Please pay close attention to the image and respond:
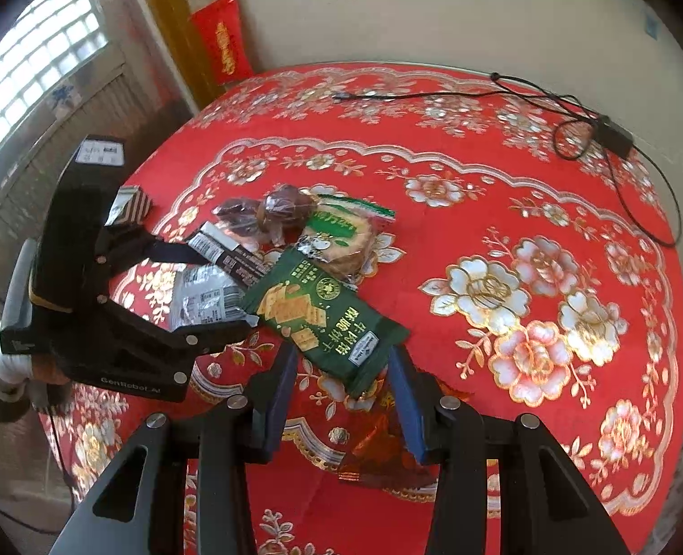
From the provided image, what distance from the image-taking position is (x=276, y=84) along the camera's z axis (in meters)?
0.43

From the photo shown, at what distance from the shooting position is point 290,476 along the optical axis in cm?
13.2

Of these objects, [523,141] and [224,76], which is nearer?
[523,141]

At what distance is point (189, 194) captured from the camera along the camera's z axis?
288mm

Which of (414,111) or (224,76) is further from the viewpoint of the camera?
(224,76)

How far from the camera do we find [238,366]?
17.3 centimetres

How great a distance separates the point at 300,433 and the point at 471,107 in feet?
1.32

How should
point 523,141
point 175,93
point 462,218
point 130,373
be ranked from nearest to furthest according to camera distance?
point 130,373 < point 462,218 < point 523,141 < point 175,93

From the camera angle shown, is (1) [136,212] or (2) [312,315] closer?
(2) [312,315]

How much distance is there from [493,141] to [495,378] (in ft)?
0.81

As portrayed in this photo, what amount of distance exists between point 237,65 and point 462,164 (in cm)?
62.4

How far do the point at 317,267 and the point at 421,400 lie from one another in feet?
0.36

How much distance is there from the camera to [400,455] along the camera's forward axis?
4.09 inches

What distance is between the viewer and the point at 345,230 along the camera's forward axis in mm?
186

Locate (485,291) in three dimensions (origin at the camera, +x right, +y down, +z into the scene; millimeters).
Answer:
(97, 9, 169)

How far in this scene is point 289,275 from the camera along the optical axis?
170 mm

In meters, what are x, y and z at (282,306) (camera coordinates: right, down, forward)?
(-0.035, 0.017, 0.163)

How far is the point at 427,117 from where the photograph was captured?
285 mm

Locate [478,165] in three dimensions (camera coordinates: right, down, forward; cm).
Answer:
(13.2, -11.0, 23.0)

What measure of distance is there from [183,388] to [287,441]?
70mm

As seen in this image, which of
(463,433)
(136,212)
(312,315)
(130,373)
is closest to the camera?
(463,433)

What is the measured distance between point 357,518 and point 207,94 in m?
0.90

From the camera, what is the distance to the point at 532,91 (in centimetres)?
31.3
